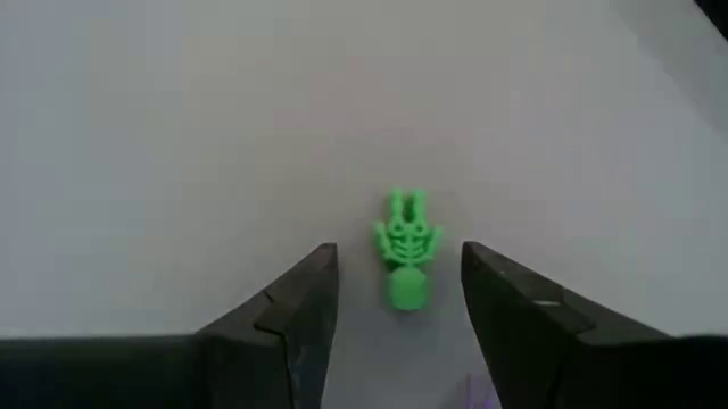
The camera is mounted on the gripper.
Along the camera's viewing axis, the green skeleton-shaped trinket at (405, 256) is 4.3 inches out.
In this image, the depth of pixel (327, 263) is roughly 3.6 inches.
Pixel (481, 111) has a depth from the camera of 5.1 inches.
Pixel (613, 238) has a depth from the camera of 4.9 inches.
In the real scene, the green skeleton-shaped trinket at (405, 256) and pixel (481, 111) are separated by 2.3 inches, point to point.
